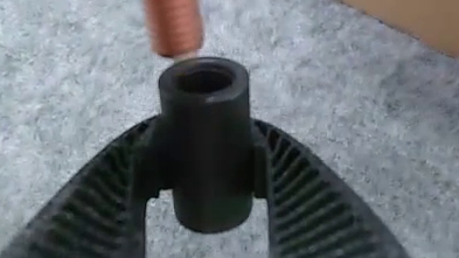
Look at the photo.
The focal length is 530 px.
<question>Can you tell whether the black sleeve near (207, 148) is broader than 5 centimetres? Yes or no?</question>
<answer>No.</answer>
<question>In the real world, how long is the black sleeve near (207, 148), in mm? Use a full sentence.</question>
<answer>At its longest, the black sleeve near (207, 148) measures roughly 41 millimetres.</answer>
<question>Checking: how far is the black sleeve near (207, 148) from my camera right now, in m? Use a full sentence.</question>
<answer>The black sleeve near (207, 148) is at a depth of 0.114 metres.</answer>
